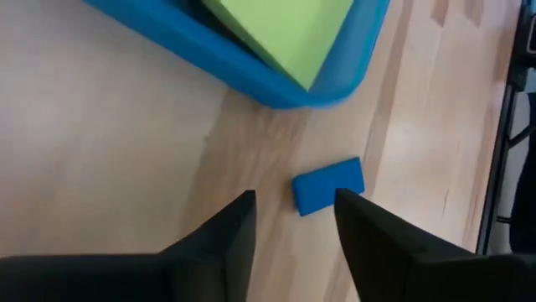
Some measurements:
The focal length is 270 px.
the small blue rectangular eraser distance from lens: 14.9 cm
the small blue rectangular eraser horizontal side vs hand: right
